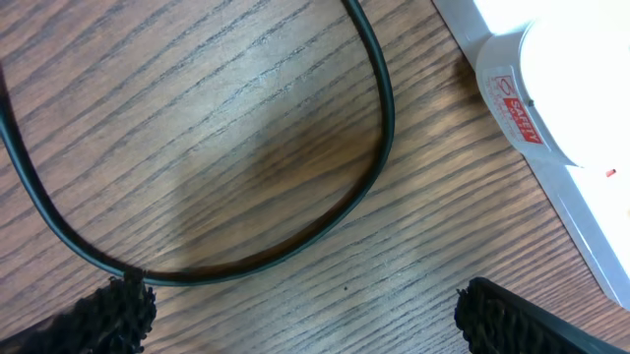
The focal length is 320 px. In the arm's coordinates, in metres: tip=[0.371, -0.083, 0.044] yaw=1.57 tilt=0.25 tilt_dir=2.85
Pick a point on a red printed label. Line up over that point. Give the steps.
Red printed label: pixel (513, 103)
Where the gripper would land: (304, 231)
Offset right in the image ≈ 0.062 m
Offset up in the image ≈ 0.056 m
Image right, in the arm's axes = (cos(yaw), sin(yaw)) = (cos(1.57), sin(1.57)) = (0.001, 1.000)
Image up, in the arm's axes = (-sin(yaw), cos(yaw)) = (-1.000, 0.001)
Move = offset right × image right + offset up × image up = 0.062 × (0.001, 1.000) + 0.056 × (-1.000, 0.001) = (-0.056, 0.062) m
New position = tip + move = (0.371, -0.083) + (-0.056, 0.062) = (0.315, -0.021) m
Distance to move = √((-0.056)² + 0.062²) = 0.084 m
Lined up to begin with (within 0.02 m)? 0.084 ≥ 0.02, so no
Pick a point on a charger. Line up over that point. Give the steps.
Charger: pixel (387, 117)
Where the gripper would land: (304, 231)
Offset right in the image ≈ 0.035 m
Offset up in the image ≈ 0.051 m
Image right, in the arm's axes = (cos(yaw), sin(yaw)) = (cos(1.57), sin(1.57)) = (0.001, 1.000)
Image up, in the arm's axes = (-sin(yaw), cos(yaw)) = (-1.000, 0.001)
Move = offset right × image right + offset up × image up = 0.035 × (0.001, 1.000) + 0.051 × (-1.000, 0.001) = (-0.051, 0.035) m
New position = tip + move = (0.371, -0.083) + (-0.051, 0.035) = (0.320, -0.048) m
Distance to move = √((-0.051)² + 0.035²) = 0.062 m
Lined up to begin with (within 0.02 m)? 0.062 ≥ 0.02, so no
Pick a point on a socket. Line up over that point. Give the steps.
Socket: pixel (577, 108)
Where the gripper would land: (304, 231)
Offset right in the image ≈ 0.074 m
Offset up in the image ≈ 0.055 m
Image right, in the arm's axes = (cos(yaw), sin(yaw)) = (cos(1.57), sin(1.57)) = (0.001, 1.000)
Image up, in the arm's axes = (-sin(yaw), cos(yaw)) = (-1.000, 0.001)
Move = offset right × image right + offset up × image up = 0.074 × (0.001, 1.000) + 0.055 × (-1.000, 0.001) = (-0.055, 0.074) m
New position = tip + move = (0.371, -0.083) + (-0.055, 0.074) = (0.316, -0.009) m
Distance to move = √((-0.055)² + 0.074²) = 0.092 m
Lined up to begin with (within 0.02 m)? 0.092 ≥ 0.02, so no
